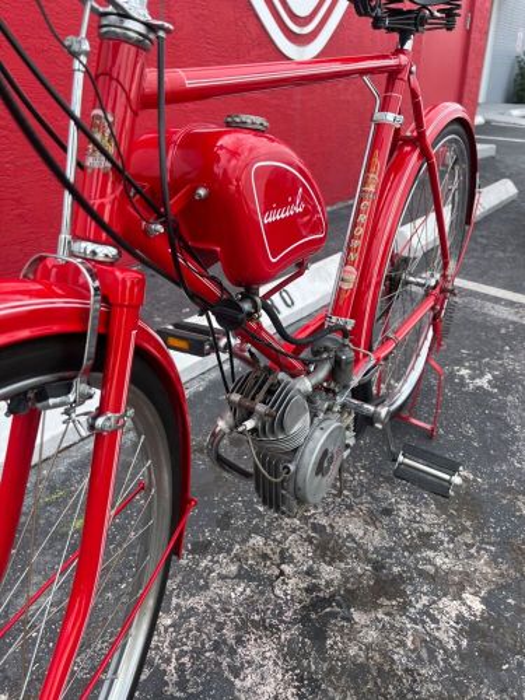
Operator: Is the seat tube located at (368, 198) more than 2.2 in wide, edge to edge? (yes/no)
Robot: No.
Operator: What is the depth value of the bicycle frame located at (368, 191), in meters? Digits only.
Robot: 1.451
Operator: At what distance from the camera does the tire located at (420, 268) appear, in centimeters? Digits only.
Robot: 187.2
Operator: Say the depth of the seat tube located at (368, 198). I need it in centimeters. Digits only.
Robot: 145.4
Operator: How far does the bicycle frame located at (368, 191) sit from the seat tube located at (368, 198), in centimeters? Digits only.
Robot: 1.2
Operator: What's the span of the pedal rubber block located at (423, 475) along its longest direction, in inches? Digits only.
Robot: 4.2
